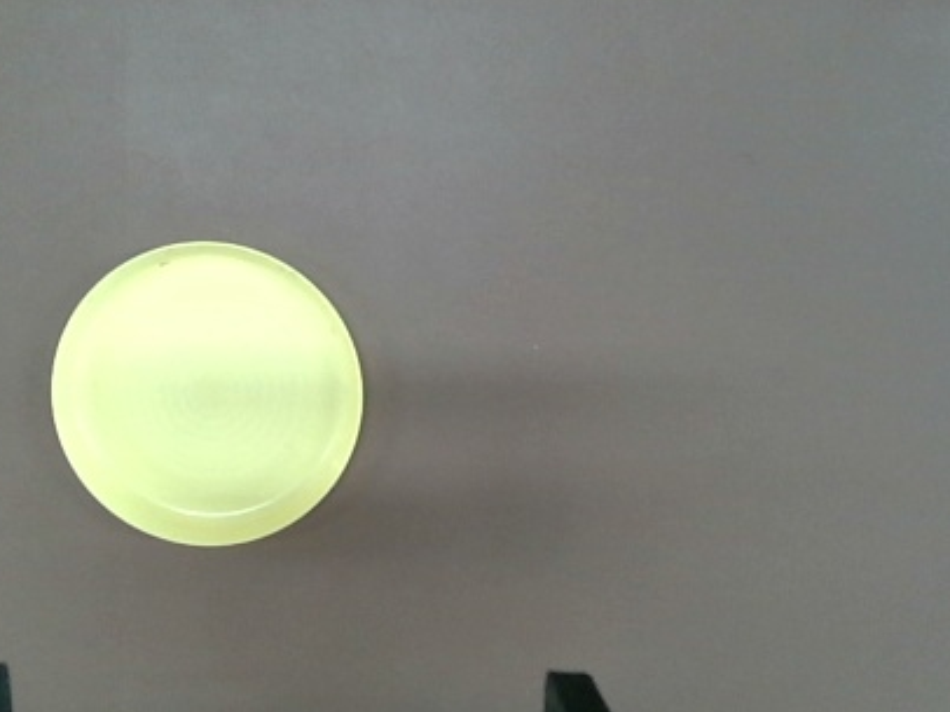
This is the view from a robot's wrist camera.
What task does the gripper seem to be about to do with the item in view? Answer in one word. Grasping
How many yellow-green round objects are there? There is one yellow-green round object.
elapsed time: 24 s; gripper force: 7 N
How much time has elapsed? The elapsed time is 24 s.
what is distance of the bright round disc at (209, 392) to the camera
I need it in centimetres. Maybe 55.5 centimeters.
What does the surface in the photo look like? It is a plain, smooth grey-brown surface.
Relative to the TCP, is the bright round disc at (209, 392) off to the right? nope
